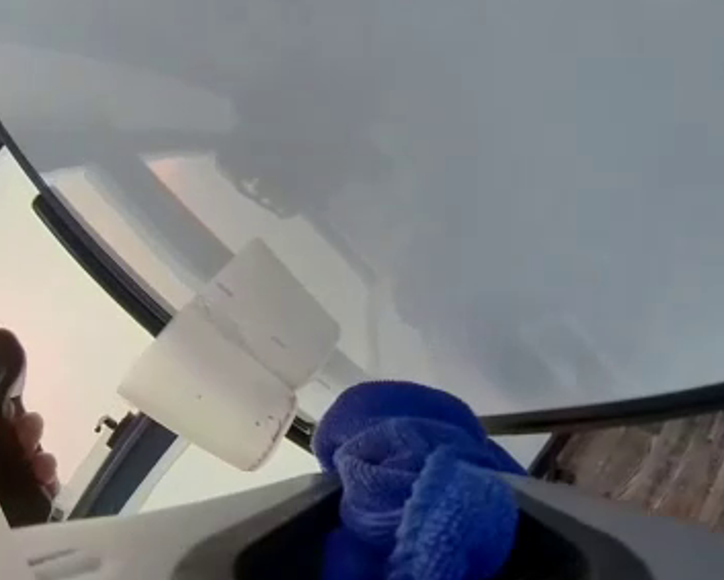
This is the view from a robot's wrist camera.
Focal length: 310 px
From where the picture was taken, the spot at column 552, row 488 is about 7.0 cm away.
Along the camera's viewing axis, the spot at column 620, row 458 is 66.2 cm out.
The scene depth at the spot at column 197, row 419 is 18.5 cm.
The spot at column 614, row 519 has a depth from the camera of 4.8 cm.
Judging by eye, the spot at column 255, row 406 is 20.1 cm from the camera.
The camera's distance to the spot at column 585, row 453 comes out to 75.5 cm.
